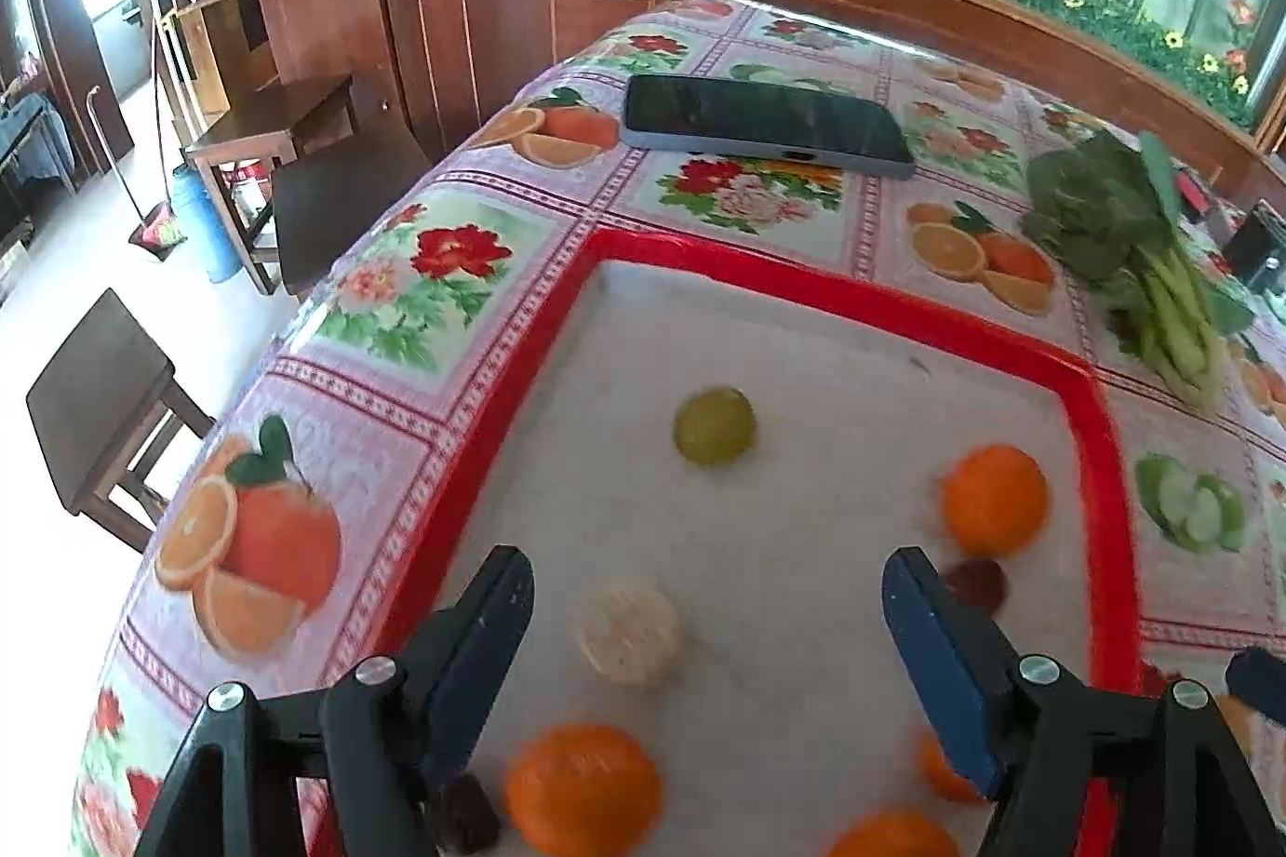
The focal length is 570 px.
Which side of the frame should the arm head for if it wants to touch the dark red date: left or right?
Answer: Right.
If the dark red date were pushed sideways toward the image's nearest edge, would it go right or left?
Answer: Right.
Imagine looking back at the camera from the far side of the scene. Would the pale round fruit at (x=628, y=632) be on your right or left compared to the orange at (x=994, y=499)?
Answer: Right.
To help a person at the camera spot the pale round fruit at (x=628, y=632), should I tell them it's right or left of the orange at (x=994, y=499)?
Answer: Left.
